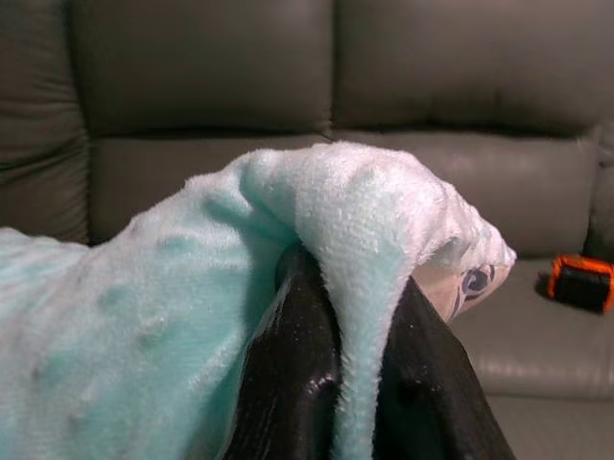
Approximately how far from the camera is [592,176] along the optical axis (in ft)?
2.917

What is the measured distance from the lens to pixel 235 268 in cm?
10.6

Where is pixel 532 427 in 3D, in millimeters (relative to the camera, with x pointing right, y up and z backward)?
(304, -279, -539)

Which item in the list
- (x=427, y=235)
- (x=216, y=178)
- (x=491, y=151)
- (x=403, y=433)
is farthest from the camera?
(x=491, y=151)

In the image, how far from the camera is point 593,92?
830mm

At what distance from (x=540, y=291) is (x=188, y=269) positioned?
0.838 metres

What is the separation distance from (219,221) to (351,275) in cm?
6.2

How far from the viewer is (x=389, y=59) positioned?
805 mm

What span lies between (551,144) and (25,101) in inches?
45.31

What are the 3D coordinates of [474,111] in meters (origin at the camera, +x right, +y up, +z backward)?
(0.353, 0.243, -0.846)

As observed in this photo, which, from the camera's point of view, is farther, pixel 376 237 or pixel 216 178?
pixel 216 178

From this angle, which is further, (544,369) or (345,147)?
(544,369)

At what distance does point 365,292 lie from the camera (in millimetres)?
64

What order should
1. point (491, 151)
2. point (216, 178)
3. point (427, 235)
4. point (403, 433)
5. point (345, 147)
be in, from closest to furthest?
1. point (403, 433)
2. point (427, 235)
3. point (345, 147)
4. point (216, 178)
5. point (491, 151)

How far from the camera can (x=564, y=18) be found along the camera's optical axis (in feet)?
2.573

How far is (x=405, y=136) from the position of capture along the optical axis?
0.882 m

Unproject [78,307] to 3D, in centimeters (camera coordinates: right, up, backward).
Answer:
(-6.3, -2.3, -10.7)

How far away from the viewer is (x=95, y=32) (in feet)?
2.677

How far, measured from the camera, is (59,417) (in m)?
0.087

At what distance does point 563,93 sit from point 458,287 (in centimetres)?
87.4

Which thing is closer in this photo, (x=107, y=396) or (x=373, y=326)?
(x=373, y=326)

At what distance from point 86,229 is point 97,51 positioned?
40.3 centimetres

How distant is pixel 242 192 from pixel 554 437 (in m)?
0.608
